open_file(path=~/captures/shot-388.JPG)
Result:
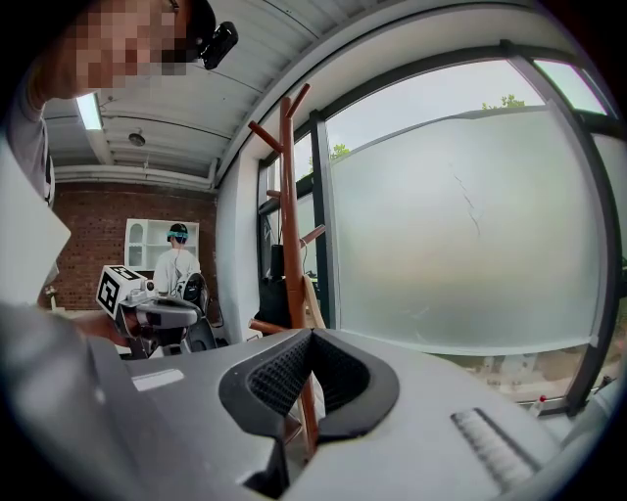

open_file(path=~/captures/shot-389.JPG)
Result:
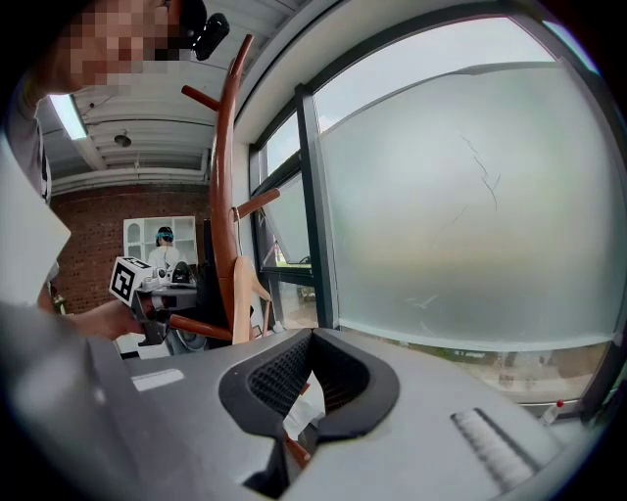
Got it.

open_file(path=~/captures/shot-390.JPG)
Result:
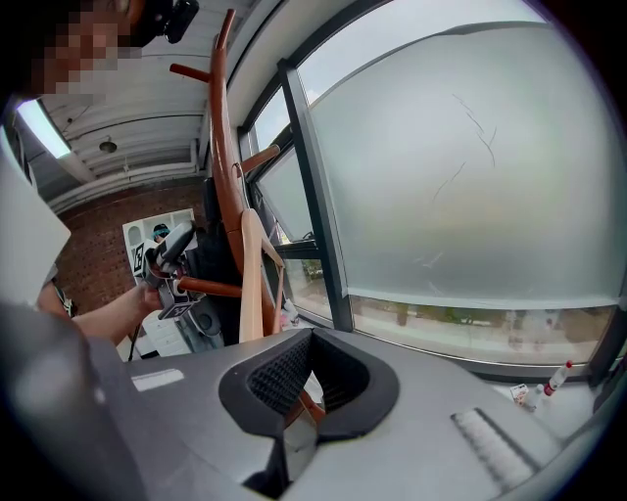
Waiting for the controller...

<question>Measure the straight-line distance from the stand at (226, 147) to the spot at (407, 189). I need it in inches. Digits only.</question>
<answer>26.3</answer>
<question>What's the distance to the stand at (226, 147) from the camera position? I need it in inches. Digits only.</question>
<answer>6.8</answer>
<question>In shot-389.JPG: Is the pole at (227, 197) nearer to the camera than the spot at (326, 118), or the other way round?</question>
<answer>pole at (227, 197)</answer>
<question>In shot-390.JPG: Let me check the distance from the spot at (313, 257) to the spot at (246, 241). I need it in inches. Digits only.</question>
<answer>33.0</answer>
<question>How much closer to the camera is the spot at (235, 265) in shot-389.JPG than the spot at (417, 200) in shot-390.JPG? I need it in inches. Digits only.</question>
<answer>13.9</answer>
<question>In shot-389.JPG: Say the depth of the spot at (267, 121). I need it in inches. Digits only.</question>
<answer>46.0</answer>
